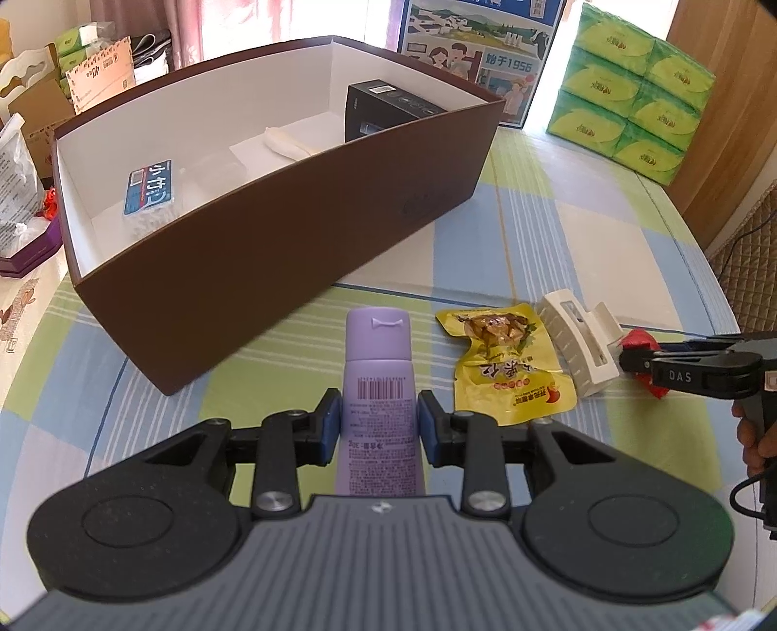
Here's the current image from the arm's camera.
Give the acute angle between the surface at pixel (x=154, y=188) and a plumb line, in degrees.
88 degrees
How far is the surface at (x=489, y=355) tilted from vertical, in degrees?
68 degrees
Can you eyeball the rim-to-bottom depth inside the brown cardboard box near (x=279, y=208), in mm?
114 mm
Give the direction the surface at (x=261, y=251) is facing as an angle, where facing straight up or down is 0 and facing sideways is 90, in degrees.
89 degrees
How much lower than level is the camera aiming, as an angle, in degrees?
55 degrees
